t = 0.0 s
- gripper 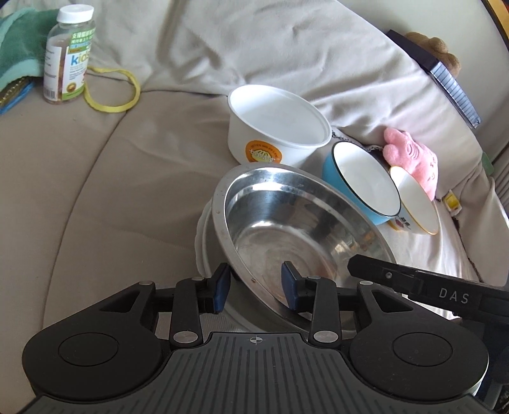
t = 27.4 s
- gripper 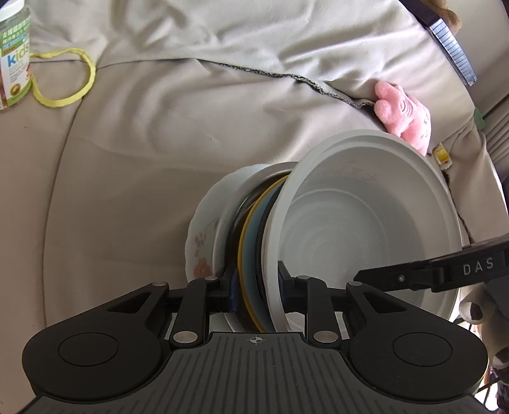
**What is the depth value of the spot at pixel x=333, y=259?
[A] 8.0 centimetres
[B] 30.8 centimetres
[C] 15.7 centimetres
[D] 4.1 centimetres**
[C]

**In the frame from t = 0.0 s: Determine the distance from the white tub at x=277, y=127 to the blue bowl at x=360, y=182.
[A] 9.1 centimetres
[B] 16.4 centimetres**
[B]

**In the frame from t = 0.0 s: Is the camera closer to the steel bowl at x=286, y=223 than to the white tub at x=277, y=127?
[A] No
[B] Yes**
[B]

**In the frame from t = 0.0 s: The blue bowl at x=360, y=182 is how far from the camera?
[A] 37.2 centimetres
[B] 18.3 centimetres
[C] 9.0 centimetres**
[A]

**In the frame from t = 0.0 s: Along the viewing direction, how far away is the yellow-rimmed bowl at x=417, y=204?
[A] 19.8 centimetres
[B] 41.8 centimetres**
[B]

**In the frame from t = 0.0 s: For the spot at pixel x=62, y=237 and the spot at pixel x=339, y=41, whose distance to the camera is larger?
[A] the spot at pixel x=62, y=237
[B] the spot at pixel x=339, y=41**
[B]

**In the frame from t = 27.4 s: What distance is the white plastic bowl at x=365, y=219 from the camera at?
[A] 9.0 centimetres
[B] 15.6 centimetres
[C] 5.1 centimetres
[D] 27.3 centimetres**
[B]

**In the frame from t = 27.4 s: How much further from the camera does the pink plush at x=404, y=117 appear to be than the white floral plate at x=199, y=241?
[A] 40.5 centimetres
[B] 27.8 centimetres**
[B]

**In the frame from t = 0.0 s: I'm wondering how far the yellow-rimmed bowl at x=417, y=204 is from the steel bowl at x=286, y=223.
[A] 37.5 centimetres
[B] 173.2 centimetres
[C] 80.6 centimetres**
[A]

